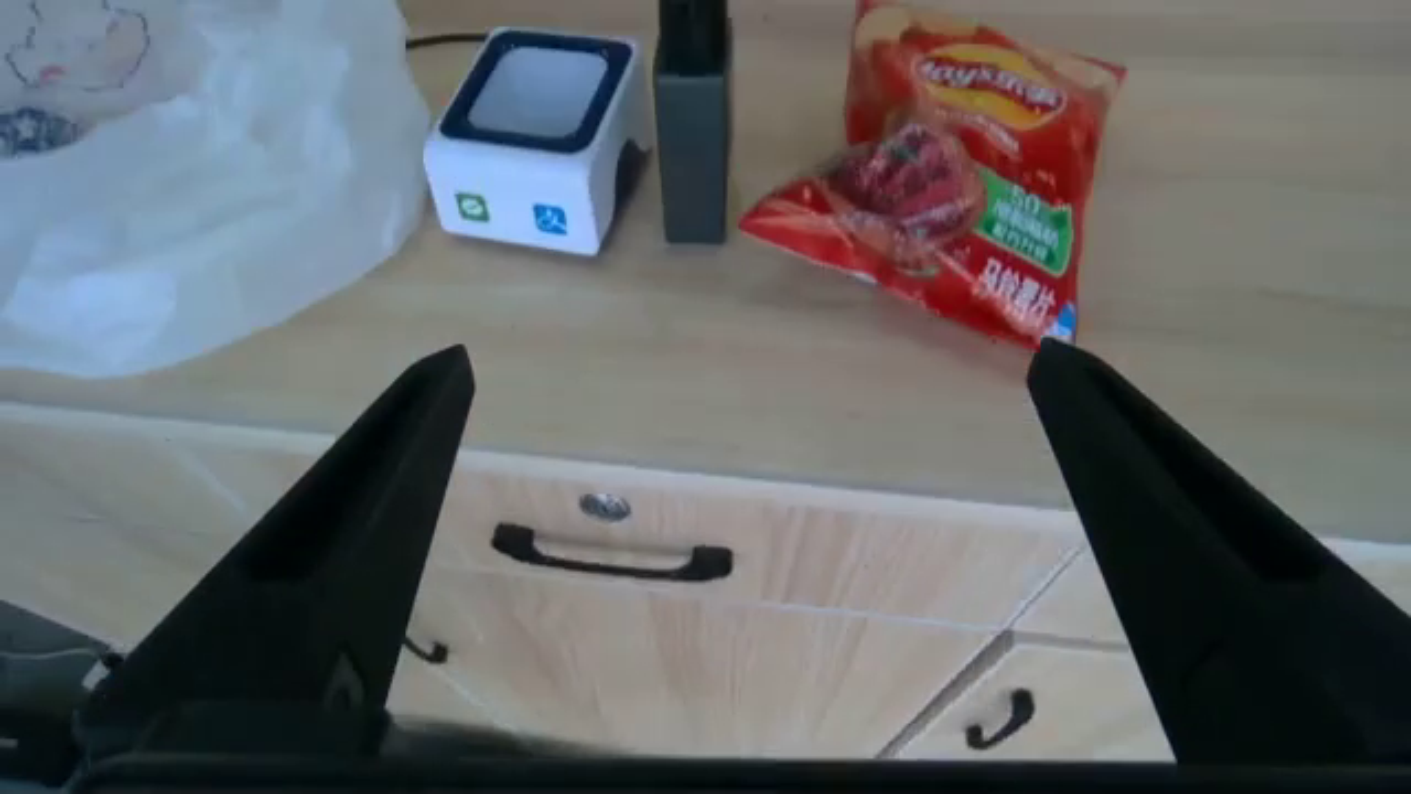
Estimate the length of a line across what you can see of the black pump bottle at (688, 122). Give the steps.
True span ≈ 3.6 cm
Edge pixels: (655, 122), (730, 122)
Span in the image = 730 − 655 = 75 px
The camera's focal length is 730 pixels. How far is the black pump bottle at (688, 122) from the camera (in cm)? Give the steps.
Depth = focal length × true span ÷ span in the image = 730 × 3.6 ÷ 75 = 35.0 cm
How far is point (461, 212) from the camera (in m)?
0.401
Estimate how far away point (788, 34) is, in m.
0.550
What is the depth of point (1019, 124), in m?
0.395
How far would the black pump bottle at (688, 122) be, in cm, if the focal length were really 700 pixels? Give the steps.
Depth = focal length × true span ÷ span in the image = 700 × 3.6 ÷ 75 = 33.6 cm
